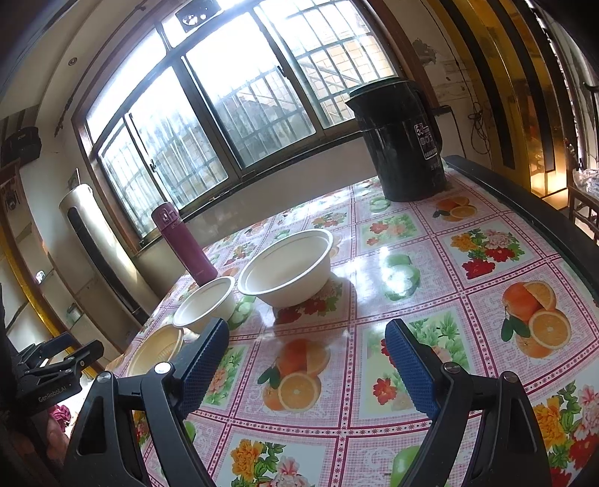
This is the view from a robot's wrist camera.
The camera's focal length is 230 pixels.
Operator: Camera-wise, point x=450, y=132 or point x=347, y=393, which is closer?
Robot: point x=347, y=393
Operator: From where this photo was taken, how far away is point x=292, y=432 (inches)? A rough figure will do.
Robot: ~6in
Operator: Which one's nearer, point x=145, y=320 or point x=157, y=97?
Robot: point x=157, y=97
